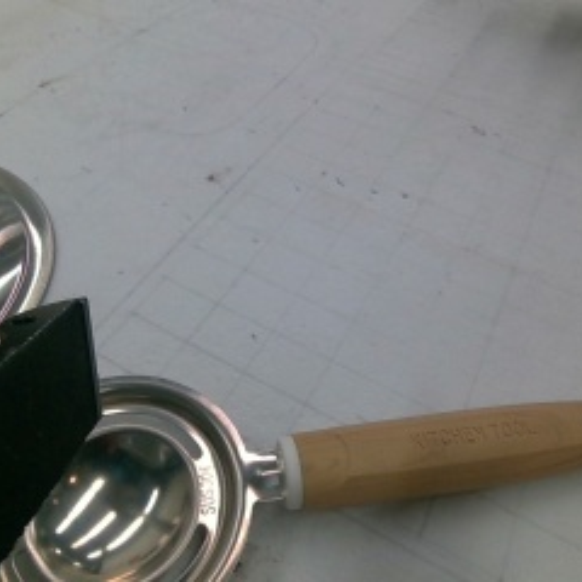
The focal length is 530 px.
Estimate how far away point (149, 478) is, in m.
0.15
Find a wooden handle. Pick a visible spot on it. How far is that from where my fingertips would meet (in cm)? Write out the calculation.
Where the fingertips would meet: pixel (341, 325), depth ≈ 11.4 cm
Wooden handle: pixel (457, 452), depth ≈ 14.9 cm
Forward = object depth - fingertip depth = 14.9 - 11.4 = 3.5 cm
Right of the fingertips ≈ 3.6 cm
Down from the fingertips ≈ 3.8 cm
Total distance = √(forward² + right² + down²) = √(3.5² + 3.6² + 3.8²) = 6.3 cm
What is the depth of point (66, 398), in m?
0.08
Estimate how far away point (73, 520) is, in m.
0.14
